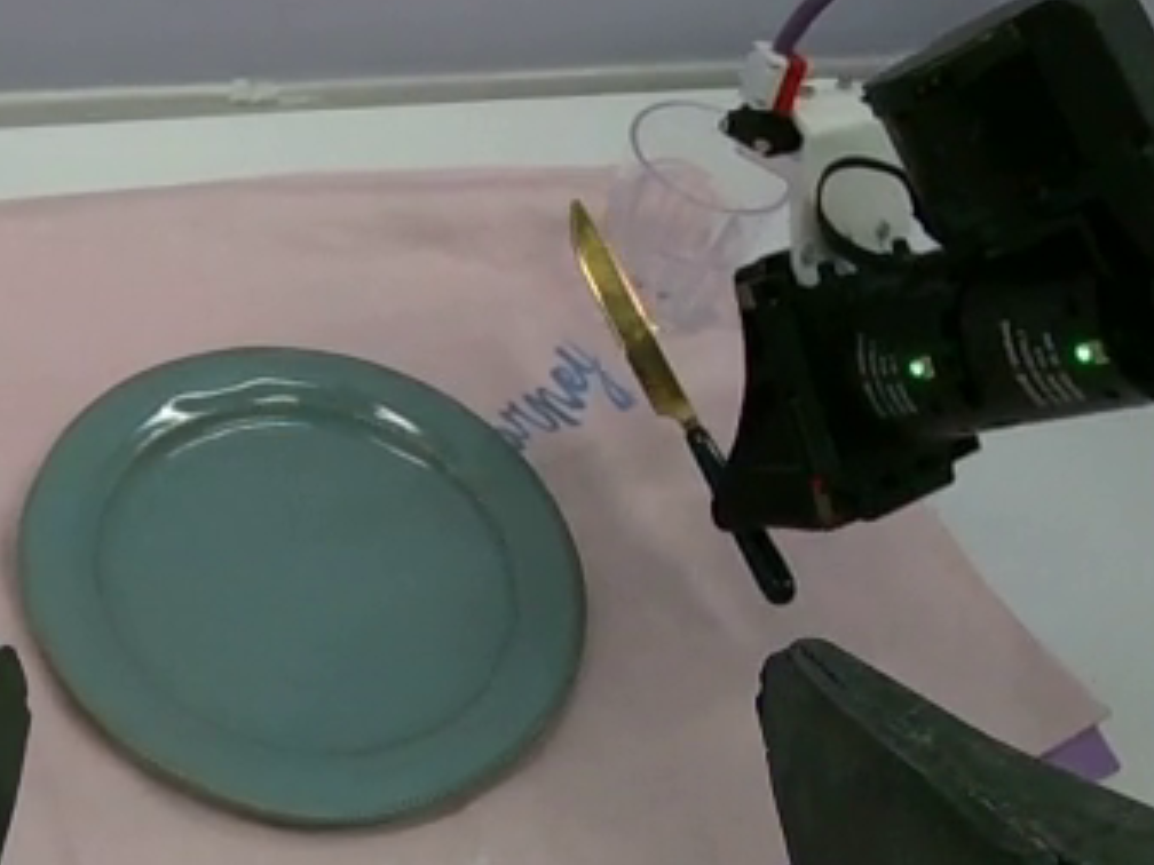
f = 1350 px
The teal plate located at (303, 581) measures 218 mm across.
